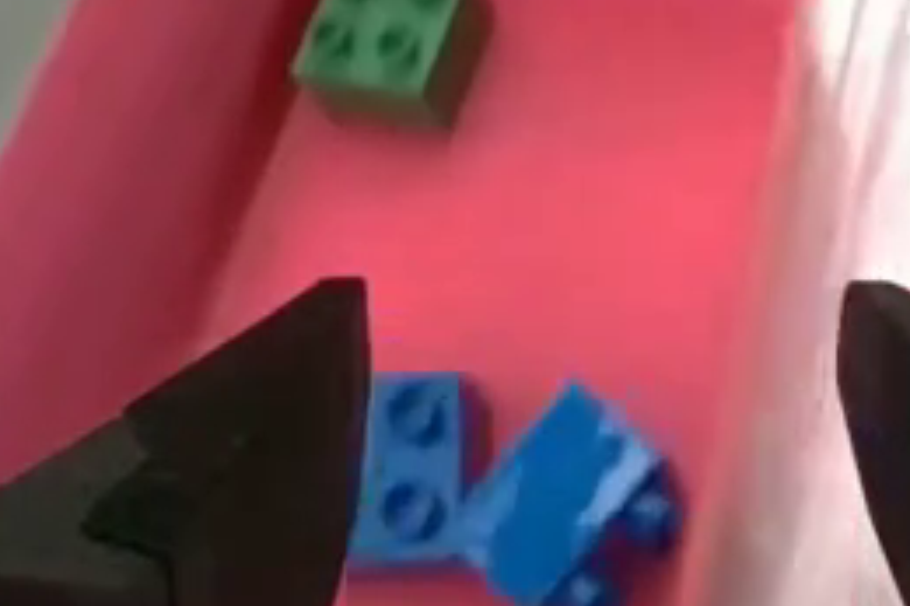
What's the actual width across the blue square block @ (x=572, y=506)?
approximately 3.1 cm
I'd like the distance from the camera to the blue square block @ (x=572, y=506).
approximately 17.3 cm
